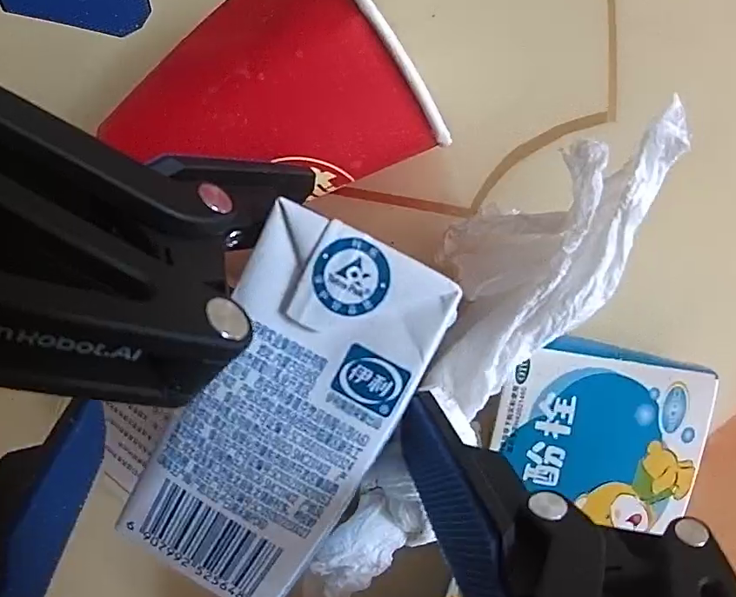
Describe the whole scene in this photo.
A black and blue gripper reaches over a cluttered pale surface, with a white carton with blue printing between its jaws. Around it are a red paper cup lying on its side, crumpled white tissue and a blue-and-white box with a cartoon animal on it.

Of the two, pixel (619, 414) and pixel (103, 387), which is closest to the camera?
The nearer one is pixel (103, 387).

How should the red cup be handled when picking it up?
Grip it lightly around its side so that its thin wall is not crushed.

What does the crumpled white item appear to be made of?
Thin tissue paper

